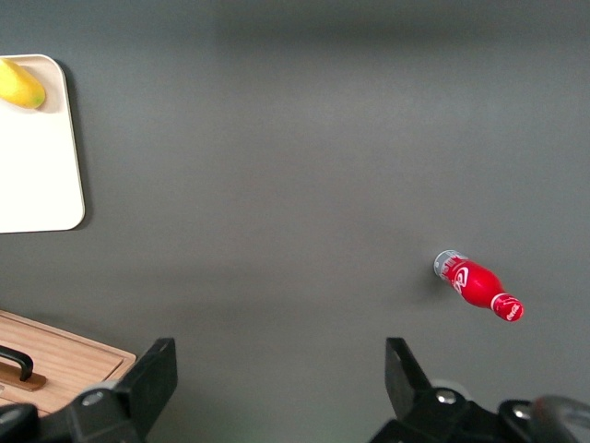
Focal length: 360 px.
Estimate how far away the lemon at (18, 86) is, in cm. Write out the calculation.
True size ≈ 5.1 cm
Edge pixels: (11, 101), (26, 71)
Size in the image = √((26 - 11)² + (101 - 71)²) = 34 px
Distance = focal length · true size / size in the image = 360 · 5.1 / 34 = 54.0 cm
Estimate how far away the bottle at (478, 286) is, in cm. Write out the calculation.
True size ≈ 4.9 cm
Edge pixels: (466, 301), (491, 272)
Size in the image = √((491 - 466)² + (301 - 272)²) = 38 px
Distance = focal length · true size / size in the image = 360 · 4.9 / 38 = 46.4 cm
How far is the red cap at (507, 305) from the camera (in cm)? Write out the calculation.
True size ≈ 2.8 cm
Edge pixels: (500, 317), (514, 297)
Size in the image = √((514 - 500)² + (317 - 297)²) = 24 px
Distance = focal length · true size / size in the image = 360 · 2.8 / 24 = 42.0 cm
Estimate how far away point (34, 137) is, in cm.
55.4
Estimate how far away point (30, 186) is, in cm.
56.5
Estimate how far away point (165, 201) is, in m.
0.570
